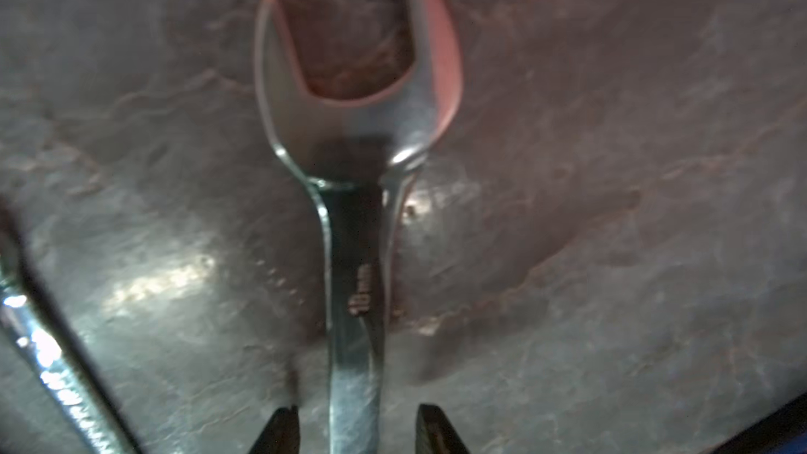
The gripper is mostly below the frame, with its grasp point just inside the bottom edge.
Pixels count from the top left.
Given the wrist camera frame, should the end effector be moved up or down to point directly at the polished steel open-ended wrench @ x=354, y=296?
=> up
